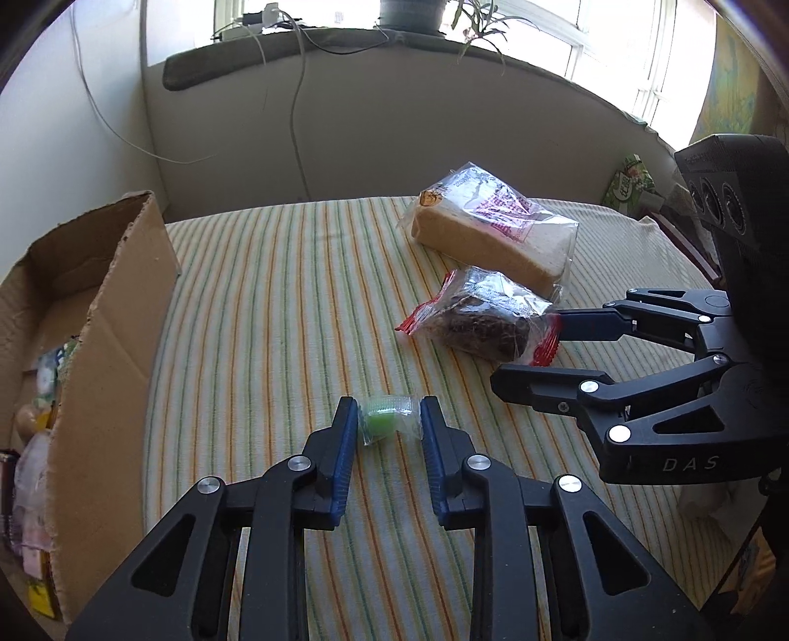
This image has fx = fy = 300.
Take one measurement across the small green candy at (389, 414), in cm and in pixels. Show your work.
Actual size ≈ 1.8 cm
Edge pixels: (387, 395), (392, 437)
Apparent size = √((392 − 387)² + (437 − 395)²) = 42 px
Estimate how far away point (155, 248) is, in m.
0.135
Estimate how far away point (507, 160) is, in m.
0.588
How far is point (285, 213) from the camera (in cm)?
22.8
